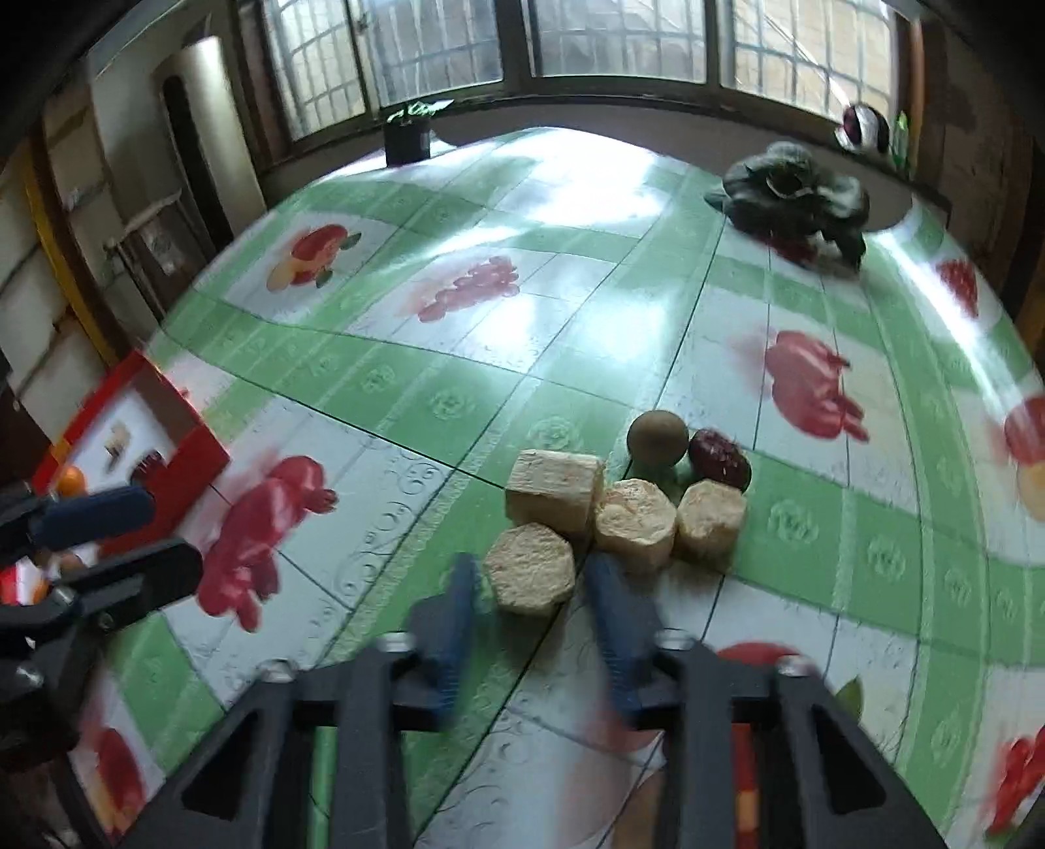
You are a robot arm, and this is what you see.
Scanning the image from right to left, is the round brown fruit located at x=716, y=458 passed before the hexagonal beige cake located at x=528, y=561?
=> yes
When adding a border on one side to centre the round brown fruit located at x=716, y=458, which side is left without a border, right or left?
=> left
